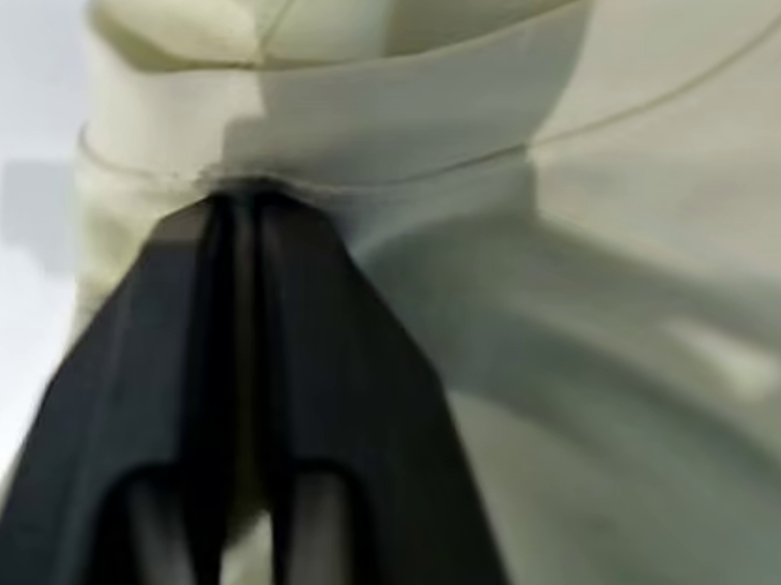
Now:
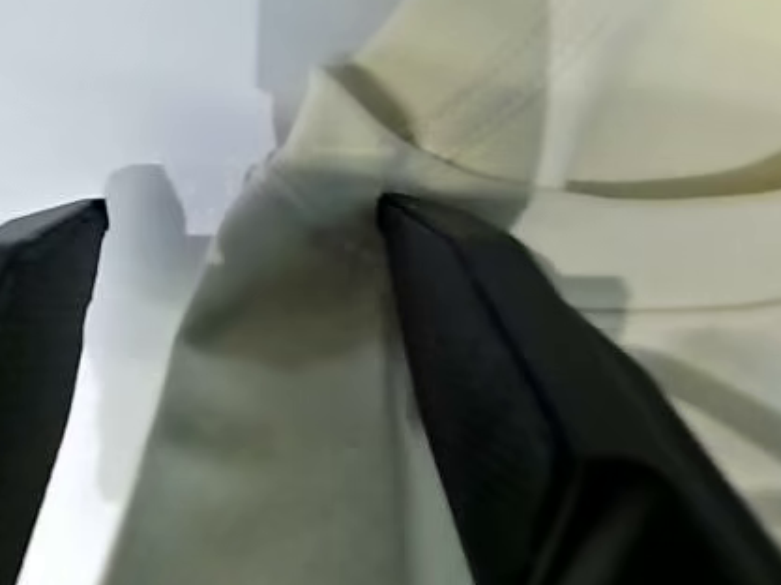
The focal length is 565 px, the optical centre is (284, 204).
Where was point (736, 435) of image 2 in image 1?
[669, 239]
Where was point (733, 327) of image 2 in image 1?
[646, 122]
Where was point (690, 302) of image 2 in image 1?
[596, 106]
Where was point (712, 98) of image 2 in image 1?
out of view
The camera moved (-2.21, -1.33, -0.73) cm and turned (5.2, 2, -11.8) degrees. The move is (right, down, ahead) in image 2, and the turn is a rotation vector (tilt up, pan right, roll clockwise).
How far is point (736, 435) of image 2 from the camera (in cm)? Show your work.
In image 1: (669, 239)
Lens distortion: small
Without the rotation = (669, 239) rotated by (-5.2, -2, 11.8) degrees = (626, 365)
Parallax in x = 626 - 736 = -110 px
Pixels from centre = 626 - 284 = 342 px
Depth = (focal length · move right - pixels from centre · move ahead) / parallax = (565 · (-2.21) - 342 · (-0.73)) / (-110) = (-1248.65 - (-249.66)) / (-110) = -998.99 / (-110) = 9.1 cm
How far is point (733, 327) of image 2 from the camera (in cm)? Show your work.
In image 1: (646, 122)
Lens distortion: small
Without the rotation = (646, 122) rotated by (-5.2, -2, 11.8) degrees = (621, 246)
Parallax in x = 621 - 733 = -112 px
Pixels from centre = 621 - 284 = 337 px
Depth = (focal length · move right - pixels from centre · move ahead) / parallax = (565 · (-2.21) - 337 · (-0.73)) / (-112) = (-1248.65 - (-246.01)) / (-112) = -1002.64 / (-112) = 9.0 cm
